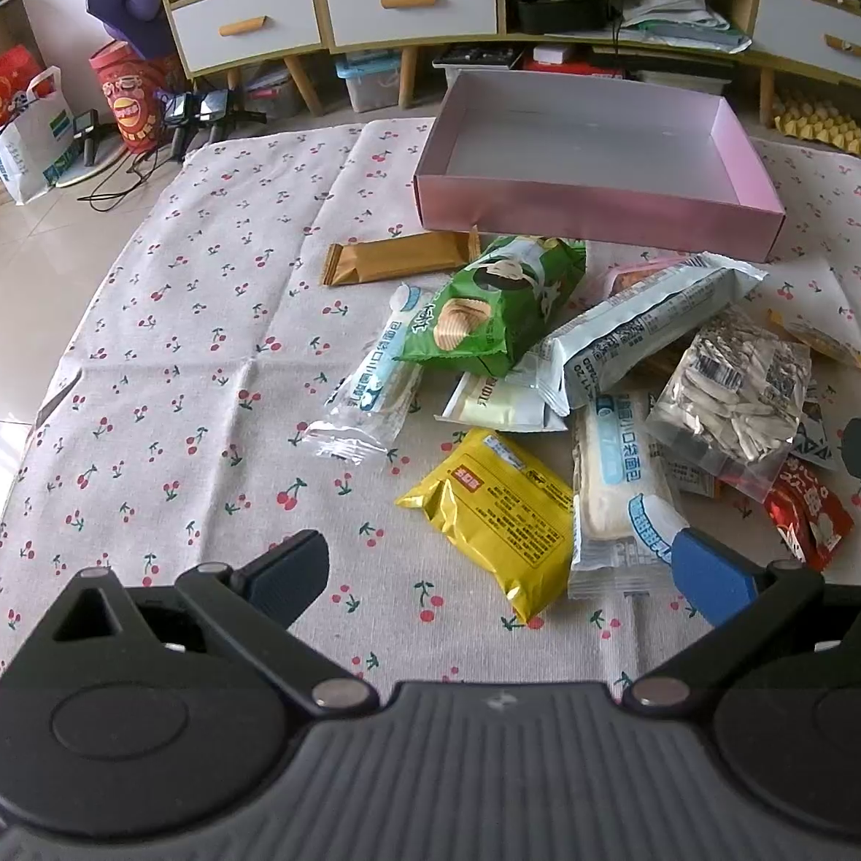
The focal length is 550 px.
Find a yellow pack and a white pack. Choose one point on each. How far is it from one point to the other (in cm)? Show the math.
Yellow pack: pixel (504, 514), depth ≈ 22.7 cm
White pack: pixel (621, 473), depth ≈ 22.4 cm
Difference in the image plane ≈ 5.2 cm
Depth difference = 22.7 - 22.4 = 0.3 cm
Straight-line distance = √(difference in the image plane² + depth difference²) = √(5.2² + 0.3²) = 5.2 cm
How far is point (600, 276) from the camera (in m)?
0.34
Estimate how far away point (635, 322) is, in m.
0.24
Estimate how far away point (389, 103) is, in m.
1.15
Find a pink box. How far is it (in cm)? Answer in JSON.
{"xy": [599, 206], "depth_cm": 33.3}
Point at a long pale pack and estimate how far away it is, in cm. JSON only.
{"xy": [639, 329], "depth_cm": 24.4}
